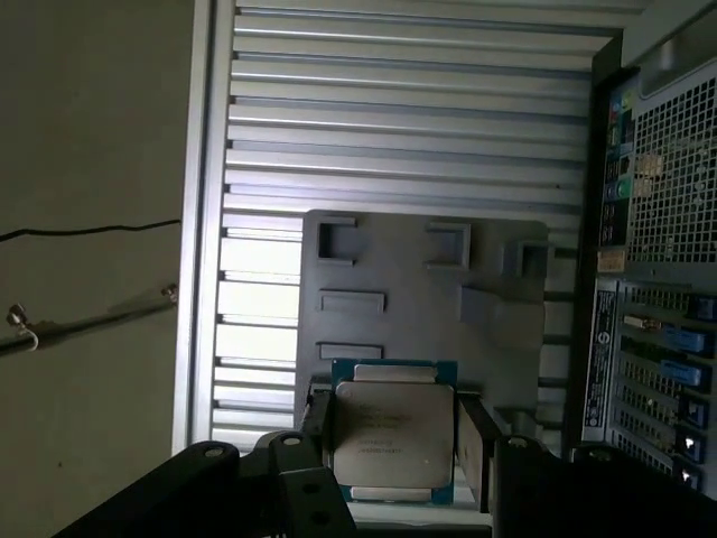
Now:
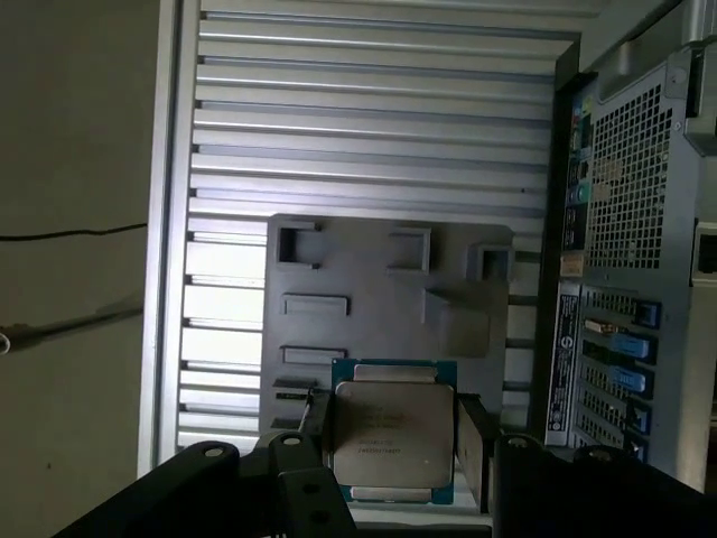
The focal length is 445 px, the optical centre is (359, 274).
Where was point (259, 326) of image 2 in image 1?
[294, 323]
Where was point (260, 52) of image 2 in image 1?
[295, 47]
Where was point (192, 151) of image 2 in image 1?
[226, 147]
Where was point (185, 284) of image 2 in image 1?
[219, 280]
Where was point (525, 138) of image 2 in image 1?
[561, 134]
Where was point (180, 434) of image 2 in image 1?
[214, 430]
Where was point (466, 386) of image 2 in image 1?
[499, 382]
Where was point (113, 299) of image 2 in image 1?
[124, 298]
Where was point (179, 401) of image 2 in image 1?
[213, 398]
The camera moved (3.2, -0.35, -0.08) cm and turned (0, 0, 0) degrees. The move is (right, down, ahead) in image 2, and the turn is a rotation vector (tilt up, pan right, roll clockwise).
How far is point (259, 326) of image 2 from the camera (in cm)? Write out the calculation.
Match in image 1: (294, 323)
Lens distortion: small
Without the rotation = (294, 323) rotated by (0, 0, 0) degrees = (294, 323)
Parallax in x = 294 - 259 = 35 px
Pixels from centre = 294 - 359 = -65 px
Depth = (focal length · move right - pixels from centre · move ahead) / parallax = (445 · 3.2 - (-65) · (-0.08)) / 35 = (1424 - 5.2) / 35 = 1418.8 / 35 = 40.5 cm
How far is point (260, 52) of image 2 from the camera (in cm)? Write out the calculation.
Match in image 1: (295, 47)
Lens distortion: small
Without the rotation = (295, 47) rotated by (0, 0, 0) degrees = (295, 47)
Parallax in x = 295 - 260 = 35 px
Pixels from centre = 295 - 359 = -64 px
Depth = (focal length · move right - pixels from centre · move ahead) / parallax = (445 · 3.2 - (-64) · (-0.08)) / 35 = (1424 - 5.12) / 35 = 1418.88 / 35 = 40.5 cm
